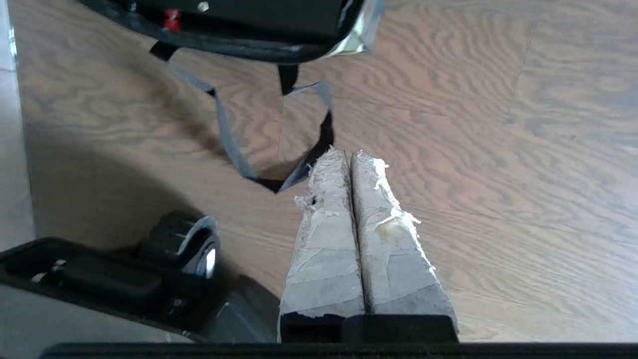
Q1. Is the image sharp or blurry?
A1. Blurry

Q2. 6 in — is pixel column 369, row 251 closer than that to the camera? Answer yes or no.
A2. yes

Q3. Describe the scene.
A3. The camera looks down past two worn, pale gripper fingers at a brown wood-grain floor. A dark object with a grey and black strap loop is at the top left. Part of a grey and black object with a wheel is at the bottom left.

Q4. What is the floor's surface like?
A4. Brown wood grain

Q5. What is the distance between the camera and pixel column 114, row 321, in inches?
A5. approx. 11.3 in

